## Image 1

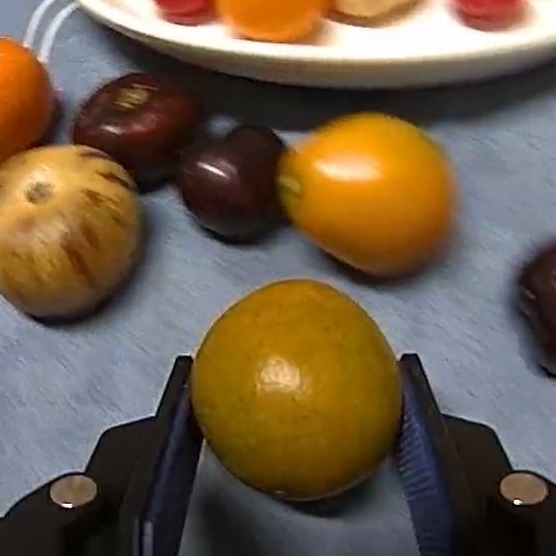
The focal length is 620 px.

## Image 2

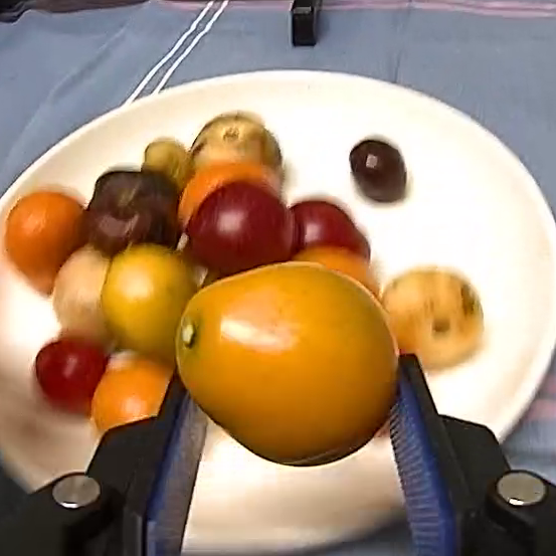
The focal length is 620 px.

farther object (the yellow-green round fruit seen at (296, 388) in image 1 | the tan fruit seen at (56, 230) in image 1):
The tan fruit.
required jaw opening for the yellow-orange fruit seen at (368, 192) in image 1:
4.1 cm.
